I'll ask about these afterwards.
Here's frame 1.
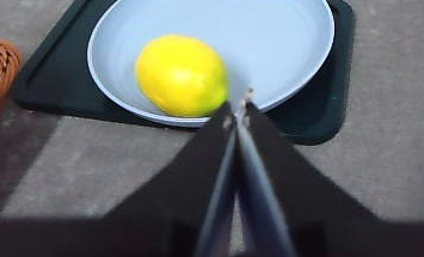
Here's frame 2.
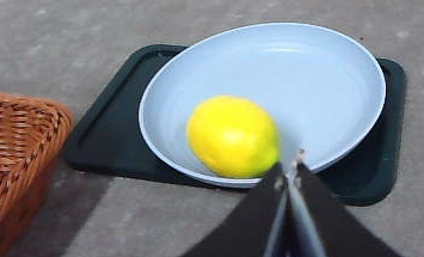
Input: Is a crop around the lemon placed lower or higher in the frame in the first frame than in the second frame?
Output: higher
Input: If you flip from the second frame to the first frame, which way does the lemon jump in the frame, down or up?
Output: up
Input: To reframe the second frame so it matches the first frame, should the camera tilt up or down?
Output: down
